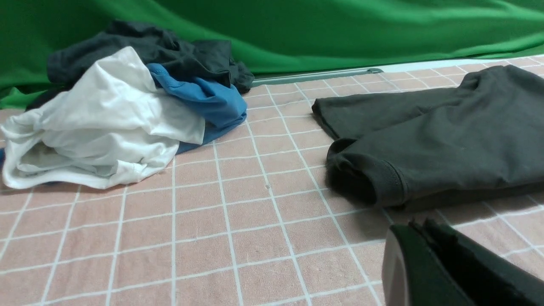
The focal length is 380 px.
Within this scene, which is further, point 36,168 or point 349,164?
point 36,168

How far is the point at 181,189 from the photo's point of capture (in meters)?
0.39

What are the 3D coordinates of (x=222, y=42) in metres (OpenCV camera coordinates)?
(-0.072, -0.165, 0.551)

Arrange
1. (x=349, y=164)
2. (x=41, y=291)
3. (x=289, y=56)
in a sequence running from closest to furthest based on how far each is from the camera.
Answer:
1. (x=41, y=291)
2. (x=349, y=164)
3. (x=289, y=56)

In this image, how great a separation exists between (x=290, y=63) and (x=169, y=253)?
0.42 meters

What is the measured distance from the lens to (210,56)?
48.2 cm

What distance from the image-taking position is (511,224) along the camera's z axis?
33.4 centimetres

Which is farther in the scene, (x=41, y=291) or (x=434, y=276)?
(x=41, y=291)

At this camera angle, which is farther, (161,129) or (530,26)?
(530,26)

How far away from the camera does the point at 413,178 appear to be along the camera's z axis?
12.43 inches

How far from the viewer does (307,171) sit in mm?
410

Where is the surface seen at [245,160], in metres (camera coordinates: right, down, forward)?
(-0.031, 0.003, 0.432)

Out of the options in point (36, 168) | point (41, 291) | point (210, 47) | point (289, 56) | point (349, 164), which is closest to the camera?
point (41, 291)

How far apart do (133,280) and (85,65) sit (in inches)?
10.90

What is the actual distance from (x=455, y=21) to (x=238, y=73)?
387mm

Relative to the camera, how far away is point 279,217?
35.1 cm

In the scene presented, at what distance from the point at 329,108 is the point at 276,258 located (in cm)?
26.1

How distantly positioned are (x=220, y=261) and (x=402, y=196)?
0.16 metres

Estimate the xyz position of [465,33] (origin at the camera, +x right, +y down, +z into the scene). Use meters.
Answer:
(0.336, -0.217, 0.674)

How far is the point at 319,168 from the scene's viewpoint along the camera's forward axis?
0.41 meters

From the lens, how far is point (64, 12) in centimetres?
54.8

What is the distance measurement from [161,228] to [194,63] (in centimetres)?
20.1

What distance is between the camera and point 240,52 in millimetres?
618
